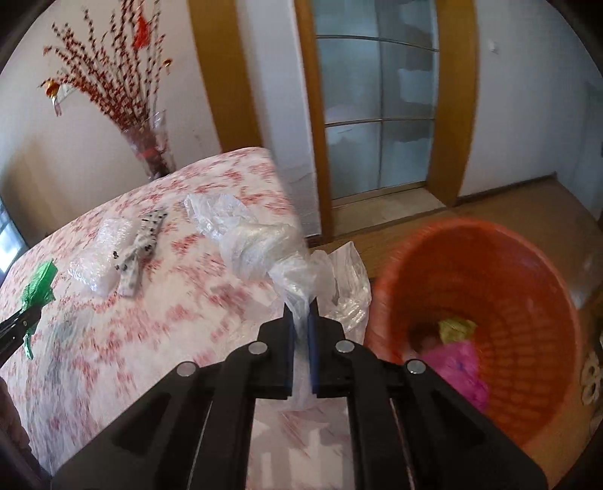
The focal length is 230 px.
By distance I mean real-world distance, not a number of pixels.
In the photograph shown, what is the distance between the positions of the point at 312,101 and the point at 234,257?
84.4 centimetres

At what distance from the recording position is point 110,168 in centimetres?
69.8

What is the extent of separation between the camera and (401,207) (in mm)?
1452

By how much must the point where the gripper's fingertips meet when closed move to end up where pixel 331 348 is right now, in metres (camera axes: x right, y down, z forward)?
(0.010, 0.000, -0.052)

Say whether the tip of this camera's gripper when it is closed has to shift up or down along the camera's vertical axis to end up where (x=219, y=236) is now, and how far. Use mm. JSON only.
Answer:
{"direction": "up", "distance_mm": 42}

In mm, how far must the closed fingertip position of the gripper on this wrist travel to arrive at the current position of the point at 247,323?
68

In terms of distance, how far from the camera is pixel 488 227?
22.1 cm

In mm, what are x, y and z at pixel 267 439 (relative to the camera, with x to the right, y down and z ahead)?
(-21, 124, 109)

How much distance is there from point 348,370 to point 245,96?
2.861ft

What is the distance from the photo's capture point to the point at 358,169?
1.388 metres

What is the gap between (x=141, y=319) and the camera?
0.183m

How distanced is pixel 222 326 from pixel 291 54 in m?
0.878

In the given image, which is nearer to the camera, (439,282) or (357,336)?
(357,336)

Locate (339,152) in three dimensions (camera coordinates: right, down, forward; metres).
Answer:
(0.232, -0.554, 1.276)

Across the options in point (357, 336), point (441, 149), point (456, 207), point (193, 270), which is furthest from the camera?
point (456, 207)

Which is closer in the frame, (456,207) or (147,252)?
(147,252)

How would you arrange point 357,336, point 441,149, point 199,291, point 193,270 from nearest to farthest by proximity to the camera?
point 357,336 < point 199,291 < point 193,270 < point 441,149

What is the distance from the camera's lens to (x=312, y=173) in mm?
996

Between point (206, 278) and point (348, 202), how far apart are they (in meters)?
1.411

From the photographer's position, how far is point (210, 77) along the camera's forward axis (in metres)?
0.601

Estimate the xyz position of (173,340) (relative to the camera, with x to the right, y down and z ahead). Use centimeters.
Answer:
(-10.9, 8.2, 16.6)

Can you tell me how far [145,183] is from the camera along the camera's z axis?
0.799 metres

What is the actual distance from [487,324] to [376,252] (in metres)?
0.962

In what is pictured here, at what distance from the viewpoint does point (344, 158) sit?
1.312 m

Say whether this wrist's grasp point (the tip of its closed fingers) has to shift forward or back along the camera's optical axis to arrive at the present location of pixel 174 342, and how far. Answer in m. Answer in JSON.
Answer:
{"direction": "forward", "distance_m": 0.036}

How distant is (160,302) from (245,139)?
0.766 meters

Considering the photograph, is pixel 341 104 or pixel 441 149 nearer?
pixel 341 104
